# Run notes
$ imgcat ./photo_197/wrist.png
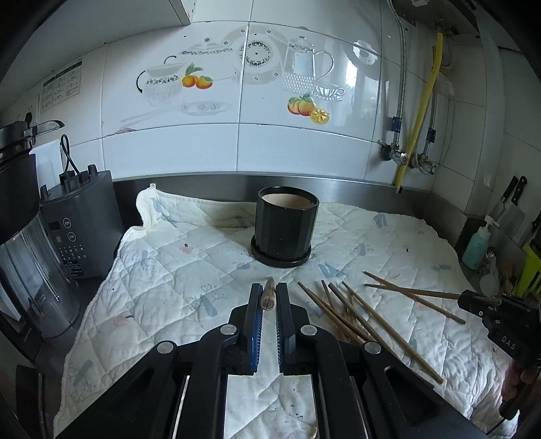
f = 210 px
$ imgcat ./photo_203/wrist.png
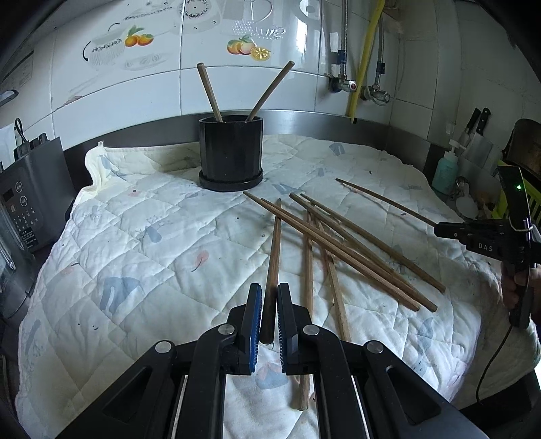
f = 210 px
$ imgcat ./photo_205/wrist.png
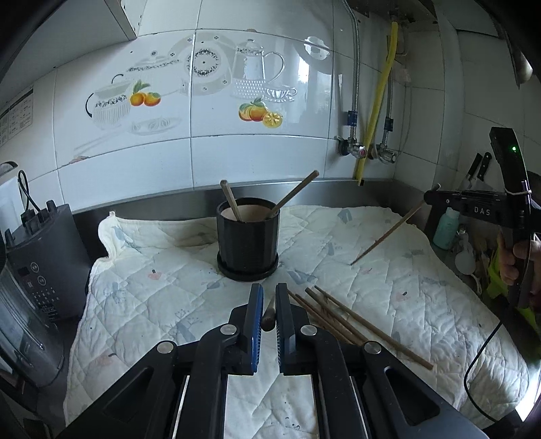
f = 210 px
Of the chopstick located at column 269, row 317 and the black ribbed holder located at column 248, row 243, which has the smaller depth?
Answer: chopstick
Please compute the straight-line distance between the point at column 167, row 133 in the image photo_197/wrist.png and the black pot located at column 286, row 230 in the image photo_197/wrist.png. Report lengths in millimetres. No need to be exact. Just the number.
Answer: 322
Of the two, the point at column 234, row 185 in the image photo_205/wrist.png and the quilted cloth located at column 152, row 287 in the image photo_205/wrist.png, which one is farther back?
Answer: point at column 234, row 185 in the image photo_205/wrist.png
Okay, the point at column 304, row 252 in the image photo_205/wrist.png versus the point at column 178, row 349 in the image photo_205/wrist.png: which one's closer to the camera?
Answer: point at column 178, row 349 in the image photo_205/wrist.png
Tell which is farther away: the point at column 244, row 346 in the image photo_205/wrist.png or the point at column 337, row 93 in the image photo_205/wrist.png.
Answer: point at column 337, row 93 in the image photo_205/wrist.png
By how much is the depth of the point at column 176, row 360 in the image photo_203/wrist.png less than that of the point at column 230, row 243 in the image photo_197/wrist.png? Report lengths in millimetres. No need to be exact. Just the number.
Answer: 334
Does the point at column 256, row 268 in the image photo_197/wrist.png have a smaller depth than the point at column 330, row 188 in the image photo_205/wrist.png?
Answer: yes
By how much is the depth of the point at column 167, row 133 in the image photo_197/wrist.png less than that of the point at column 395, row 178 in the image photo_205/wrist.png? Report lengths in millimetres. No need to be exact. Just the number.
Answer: 274
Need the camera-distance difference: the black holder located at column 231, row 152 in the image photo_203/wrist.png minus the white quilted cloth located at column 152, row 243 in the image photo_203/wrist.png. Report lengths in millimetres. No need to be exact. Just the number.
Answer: 76
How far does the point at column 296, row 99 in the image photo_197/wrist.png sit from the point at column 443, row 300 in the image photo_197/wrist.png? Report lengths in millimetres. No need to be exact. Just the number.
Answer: 513
